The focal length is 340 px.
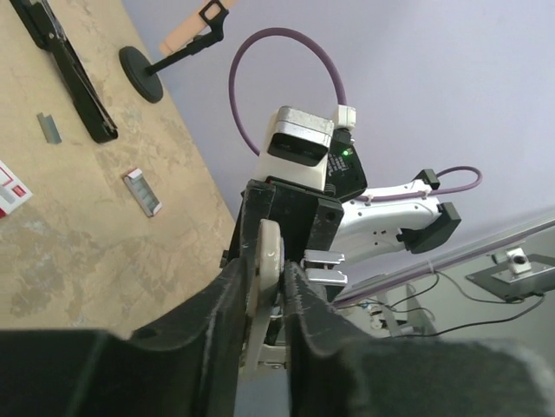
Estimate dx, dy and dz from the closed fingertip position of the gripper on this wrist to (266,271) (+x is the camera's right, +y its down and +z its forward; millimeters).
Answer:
(2, -3, -25)

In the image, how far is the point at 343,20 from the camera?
2.469ft

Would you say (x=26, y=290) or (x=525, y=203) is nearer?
(x=26, y=290)

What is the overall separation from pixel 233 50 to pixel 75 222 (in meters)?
0.581

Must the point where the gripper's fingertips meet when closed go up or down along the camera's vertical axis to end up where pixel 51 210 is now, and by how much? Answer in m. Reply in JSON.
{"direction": "up", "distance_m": 0.025}

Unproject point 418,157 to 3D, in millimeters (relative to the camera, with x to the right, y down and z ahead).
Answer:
(333, -132, 830)

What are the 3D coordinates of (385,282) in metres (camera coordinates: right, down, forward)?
(0.281, 0.196, 0.925)

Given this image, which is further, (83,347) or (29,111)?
(29,111)

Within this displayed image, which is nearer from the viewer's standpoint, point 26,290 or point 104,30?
point 26,290

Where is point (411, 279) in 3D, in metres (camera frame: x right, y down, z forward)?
(0.350, 0.185, 0.917)

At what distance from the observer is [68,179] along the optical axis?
1.289 feet

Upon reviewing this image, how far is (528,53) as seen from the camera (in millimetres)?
739

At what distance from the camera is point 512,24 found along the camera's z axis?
725 millimetres

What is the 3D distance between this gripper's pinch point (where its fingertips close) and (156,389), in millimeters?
101

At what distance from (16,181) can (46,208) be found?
42 mm

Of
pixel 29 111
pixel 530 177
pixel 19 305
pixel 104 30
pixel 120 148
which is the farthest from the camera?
pixel 530 177

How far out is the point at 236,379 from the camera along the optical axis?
0.109 metres

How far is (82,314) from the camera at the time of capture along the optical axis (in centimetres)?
33.9

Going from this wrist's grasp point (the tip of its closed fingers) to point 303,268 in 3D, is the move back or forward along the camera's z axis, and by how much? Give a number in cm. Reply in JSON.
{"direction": "forward", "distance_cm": 11.5}

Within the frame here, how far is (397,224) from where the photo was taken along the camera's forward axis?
483 mm

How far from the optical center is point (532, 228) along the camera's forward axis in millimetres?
833

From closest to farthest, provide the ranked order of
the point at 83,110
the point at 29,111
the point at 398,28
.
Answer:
the point at 29,111, the point at 83,110, the point at 398,28

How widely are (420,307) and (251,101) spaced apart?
752 mm

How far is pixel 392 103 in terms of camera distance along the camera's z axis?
2.614 feet

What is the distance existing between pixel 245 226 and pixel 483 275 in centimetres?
95.2

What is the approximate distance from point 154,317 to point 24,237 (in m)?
0.187

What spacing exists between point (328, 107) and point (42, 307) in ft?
2.271
